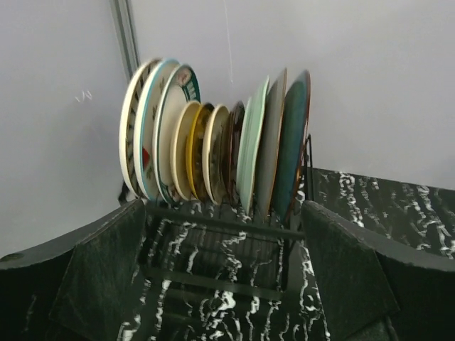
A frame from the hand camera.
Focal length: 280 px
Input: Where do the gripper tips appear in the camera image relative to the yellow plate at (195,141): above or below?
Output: below
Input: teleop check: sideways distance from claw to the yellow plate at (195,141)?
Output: 4.2 cm to the left
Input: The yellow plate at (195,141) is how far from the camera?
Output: 35.8 cm
